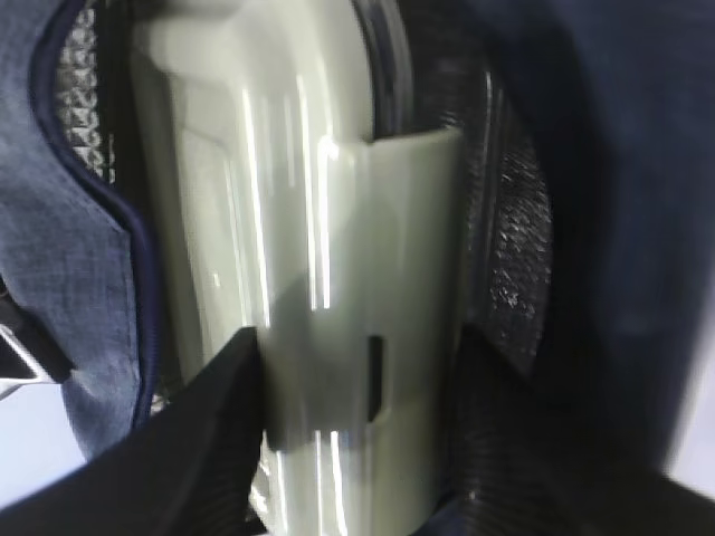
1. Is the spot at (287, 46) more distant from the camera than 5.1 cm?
yep
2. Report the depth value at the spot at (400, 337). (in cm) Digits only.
9.6
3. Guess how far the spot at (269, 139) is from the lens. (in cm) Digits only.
8.8
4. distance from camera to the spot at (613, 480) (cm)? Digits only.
6.6
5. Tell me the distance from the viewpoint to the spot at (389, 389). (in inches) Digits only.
3.9
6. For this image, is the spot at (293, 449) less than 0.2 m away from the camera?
yep
